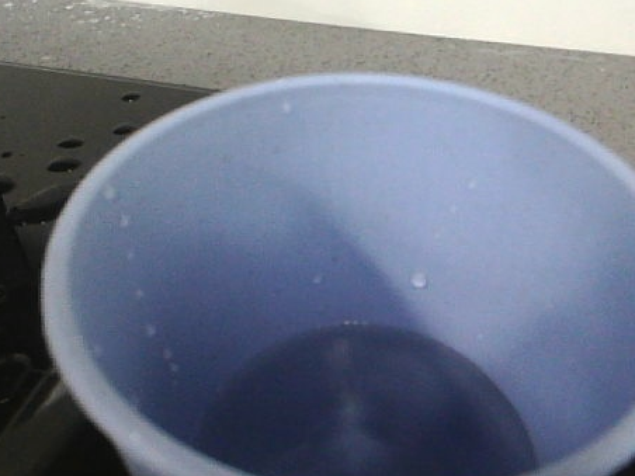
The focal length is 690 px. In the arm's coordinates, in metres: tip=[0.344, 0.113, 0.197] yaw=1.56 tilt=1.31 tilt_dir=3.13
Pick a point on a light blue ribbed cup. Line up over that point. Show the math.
Light blue ribbed cup: pixel (276, 209)
Spot straight below the gripper: (375, 438)
Offset right in the image: about -0.016 m
Offset up in the image: about 0.020 m
Image right, in the arm's axes = (cos(yaw), sin(yaw)) = (cos(1.56), sin(1.56)) = (0.011, 1.000)
Image up, in the arm's axes = (-sin(yaw), cos(yaw)) = (-1.000, 0.011)
Move = offset right * image right + offset up * image up = -0.016 * (0.011, 1.000) + 0.020 * (-1.000, 0.011) = (-0.020, -0.016) m
New position = tip + move = (0.344, 0.113) + (-0.020, -0.016) = (0.324, 0.097) m
Distance to move = sqrt((-0.020)^2 + (-0.016)^2) = 0.026 m
Lined up before the move (within 0.02 m)? 0.026 >= 0.02, so no
